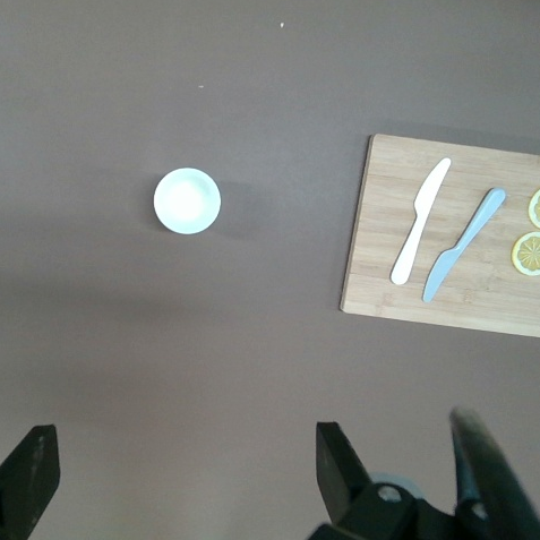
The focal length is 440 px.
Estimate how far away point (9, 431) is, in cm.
64.7
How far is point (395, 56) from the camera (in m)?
0.556
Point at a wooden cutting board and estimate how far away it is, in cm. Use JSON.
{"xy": [482, 296], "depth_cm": 59.4}
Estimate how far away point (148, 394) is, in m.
0.634
